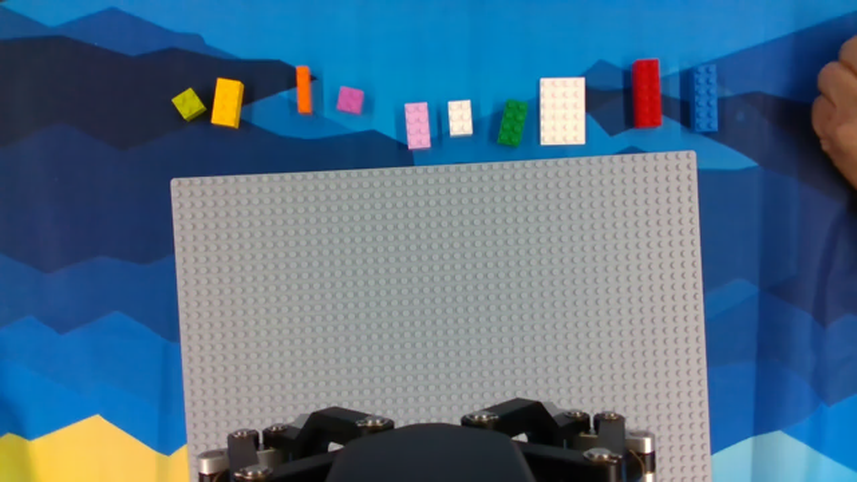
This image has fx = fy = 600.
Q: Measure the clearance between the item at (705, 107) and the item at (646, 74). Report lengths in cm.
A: 2
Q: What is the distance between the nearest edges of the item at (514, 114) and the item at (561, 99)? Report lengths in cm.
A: 1
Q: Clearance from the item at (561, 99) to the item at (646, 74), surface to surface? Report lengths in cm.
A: 3
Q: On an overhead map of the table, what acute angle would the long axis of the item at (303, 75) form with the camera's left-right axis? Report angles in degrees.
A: 84
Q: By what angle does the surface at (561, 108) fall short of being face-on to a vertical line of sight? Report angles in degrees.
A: 1
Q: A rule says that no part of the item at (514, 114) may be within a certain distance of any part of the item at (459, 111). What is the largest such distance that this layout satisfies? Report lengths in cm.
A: 2
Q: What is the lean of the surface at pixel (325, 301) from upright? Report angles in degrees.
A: 89
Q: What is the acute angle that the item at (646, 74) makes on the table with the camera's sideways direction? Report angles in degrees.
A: 88
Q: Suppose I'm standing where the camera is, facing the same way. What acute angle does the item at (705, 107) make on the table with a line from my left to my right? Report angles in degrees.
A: 89
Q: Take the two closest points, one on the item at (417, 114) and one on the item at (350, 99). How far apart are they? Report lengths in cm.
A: 3
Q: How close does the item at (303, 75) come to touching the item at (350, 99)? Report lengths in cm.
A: 2
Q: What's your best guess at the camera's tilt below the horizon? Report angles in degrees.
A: 89
